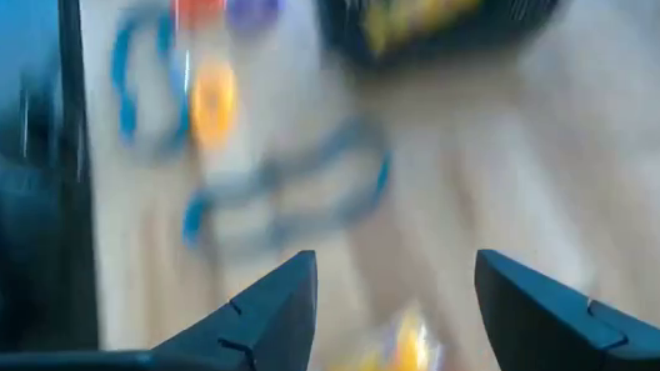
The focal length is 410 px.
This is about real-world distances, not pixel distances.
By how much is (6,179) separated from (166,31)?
40.1 cm

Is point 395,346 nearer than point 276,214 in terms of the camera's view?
Yes

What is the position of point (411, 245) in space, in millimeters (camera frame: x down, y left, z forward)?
(38, -53, 254)

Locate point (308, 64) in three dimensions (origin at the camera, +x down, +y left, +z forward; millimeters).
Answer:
(-96, 16, 325)

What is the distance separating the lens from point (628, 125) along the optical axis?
244 millimetres

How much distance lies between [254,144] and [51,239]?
40.0 centimetres

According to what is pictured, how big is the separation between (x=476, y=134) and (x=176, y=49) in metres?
0.27

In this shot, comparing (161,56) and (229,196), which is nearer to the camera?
(229,196)

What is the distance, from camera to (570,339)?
6.2 cm

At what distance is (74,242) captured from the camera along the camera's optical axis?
0.32 metres

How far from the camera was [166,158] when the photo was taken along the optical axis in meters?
0.33

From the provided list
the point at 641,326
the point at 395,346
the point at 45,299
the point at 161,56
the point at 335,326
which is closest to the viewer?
the point at 641,326

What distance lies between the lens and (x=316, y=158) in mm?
294

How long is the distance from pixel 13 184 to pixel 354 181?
55.4cm

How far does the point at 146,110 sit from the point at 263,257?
6.68 inches

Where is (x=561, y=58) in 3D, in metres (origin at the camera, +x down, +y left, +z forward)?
(-0.090, -0.163, 0.272)

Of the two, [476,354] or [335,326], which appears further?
[335,326]

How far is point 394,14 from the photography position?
0.924ft

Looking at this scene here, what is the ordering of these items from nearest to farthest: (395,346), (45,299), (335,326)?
(395,346) < (335,326) < (45,299)

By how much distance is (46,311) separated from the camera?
0.56 m

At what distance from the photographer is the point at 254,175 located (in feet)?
0.99

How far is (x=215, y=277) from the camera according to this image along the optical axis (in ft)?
0.93

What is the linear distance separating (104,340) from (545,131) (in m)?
0.33
